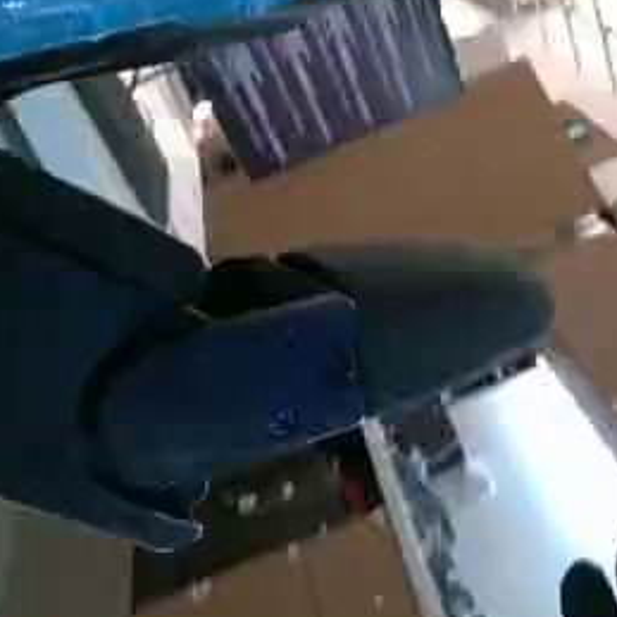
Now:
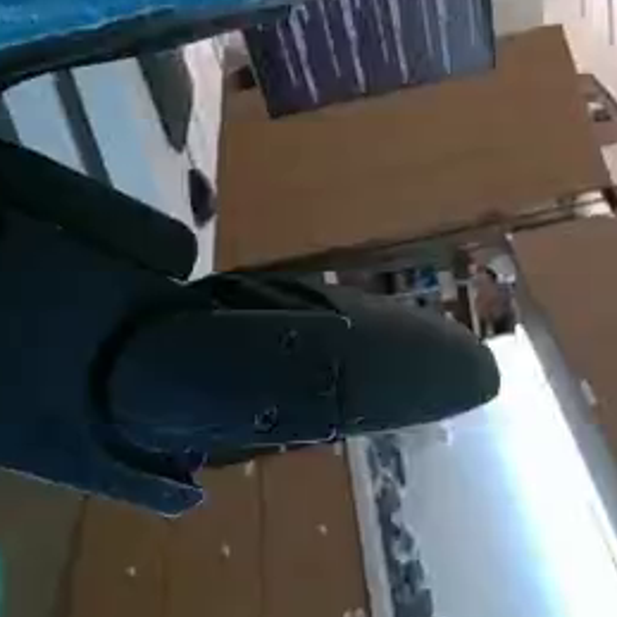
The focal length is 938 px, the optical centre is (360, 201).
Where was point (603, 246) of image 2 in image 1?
[611, 264]
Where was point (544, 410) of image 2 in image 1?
[583, 444]
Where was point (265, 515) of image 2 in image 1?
[318, 597]
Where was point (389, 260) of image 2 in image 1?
hidden
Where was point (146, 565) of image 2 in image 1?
out of view
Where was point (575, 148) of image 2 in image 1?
[563, 174]
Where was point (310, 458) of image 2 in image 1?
[354, 530]
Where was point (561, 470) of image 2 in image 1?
[609, 498]
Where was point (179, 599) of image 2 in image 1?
out of view
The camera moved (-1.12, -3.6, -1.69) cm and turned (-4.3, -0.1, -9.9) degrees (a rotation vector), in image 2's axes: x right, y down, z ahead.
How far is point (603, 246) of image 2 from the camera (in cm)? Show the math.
Same point in image 1: (611, 264)
Lens distortion: small
With the camera's turn undone = (611, 264) rotated by (4.3, 0.1, 9.9) degrees = (603, 236)
Disparity in y = 236 - 246 = -10 px
Pixels from centre = 236 - 201 = 35 px
Depth = (focal length * move down - pixels from centre * move ahead) / disparity = (938 * (-3.6) - 35 * (-1.69)) / (-10) = (-3376.8 - (-59.15)) / (-10) = -3317.65 / (-10) = 331.8 cm
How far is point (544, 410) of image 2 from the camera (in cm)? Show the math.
Same point in image 1: (583, 444)
Lens distortion: small
With the camera's turn undone = (583, 444) rotated by (4.3, 0.1, 9.9) degrees = (542, 405)
Disparity in y = 405 - 410 = -5 px, too small to triangulate
Estimated depth ~ 320.1 cm
